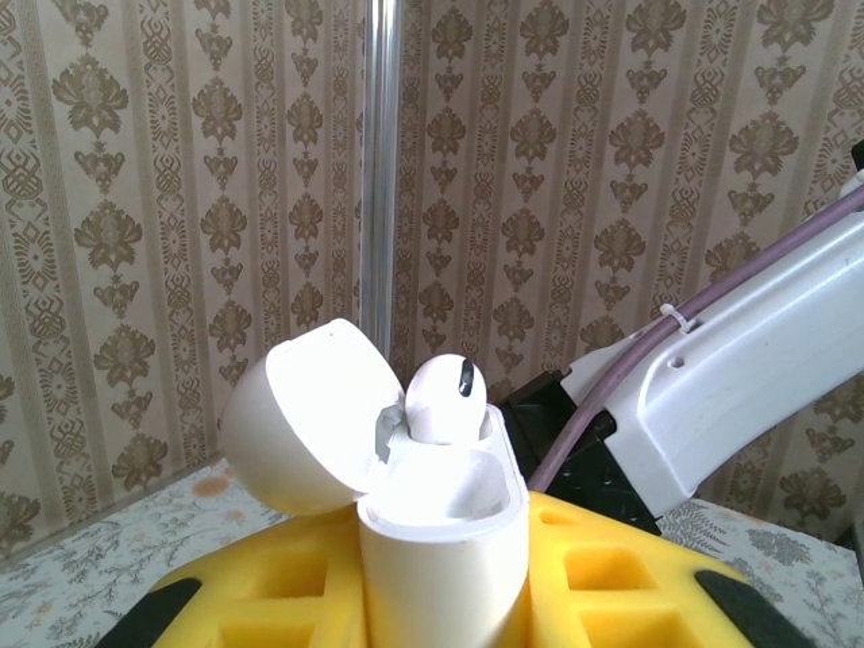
If the arm was aimed at the lid but stopped at the seated white plastic earbud at x=446, y=398, on which side of its target did it miss, left or right? Format: JSON -> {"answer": "right"}
Would shifting the seated white plastic earbud at x=446, y=398 to the right, in the camera's view, reduce its clearance from the lid? Format: JSON -> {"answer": "no"}
